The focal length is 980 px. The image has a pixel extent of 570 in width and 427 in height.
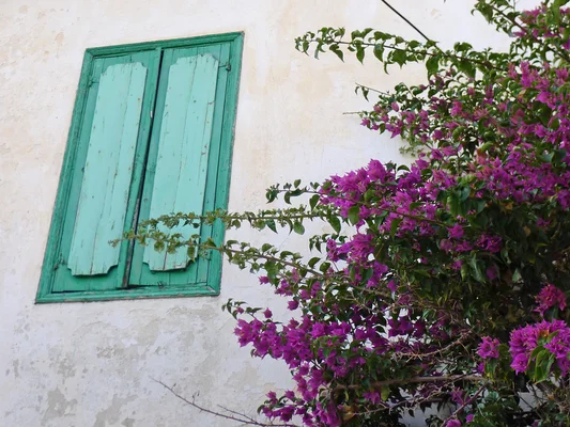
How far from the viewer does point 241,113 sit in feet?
14.7

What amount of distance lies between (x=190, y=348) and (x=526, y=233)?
66.7 inches

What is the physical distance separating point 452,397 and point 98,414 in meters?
1.53

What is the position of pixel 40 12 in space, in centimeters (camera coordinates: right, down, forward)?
(-130, -107, 519)

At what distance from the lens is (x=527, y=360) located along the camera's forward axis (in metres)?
2.41

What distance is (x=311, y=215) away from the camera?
301 centimetres

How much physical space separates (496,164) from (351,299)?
0.79 metres

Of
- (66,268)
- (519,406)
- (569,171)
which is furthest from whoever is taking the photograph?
(66,268)

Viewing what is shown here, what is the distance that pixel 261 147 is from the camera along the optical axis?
4.38 m

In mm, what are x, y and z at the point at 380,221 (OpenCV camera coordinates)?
(260, 22, 2675)

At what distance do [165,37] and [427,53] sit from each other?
2198 mm

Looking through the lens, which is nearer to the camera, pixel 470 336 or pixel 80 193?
pixel 470 336

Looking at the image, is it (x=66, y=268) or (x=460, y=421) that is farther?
(x=66, y=268)

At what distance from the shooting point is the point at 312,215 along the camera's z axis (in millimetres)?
2992

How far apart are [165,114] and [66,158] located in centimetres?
51

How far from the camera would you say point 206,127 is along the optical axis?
446 centimetres

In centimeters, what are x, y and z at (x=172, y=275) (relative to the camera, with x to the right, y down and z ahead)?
(-47, 26, 409)

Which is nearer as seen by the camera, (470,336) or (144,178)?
(470,336)

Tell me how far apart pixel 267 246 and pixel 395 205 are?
62 cm

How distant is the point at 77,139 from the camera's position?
183 inches

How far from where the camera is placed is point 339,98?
175 inches

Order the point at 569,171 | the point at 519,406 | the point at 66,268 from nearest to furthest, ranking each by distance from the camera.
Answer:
the point at 569,171 → the point at 519,406 → the point at 66,268

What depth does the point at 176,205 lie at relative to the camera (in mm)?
4272
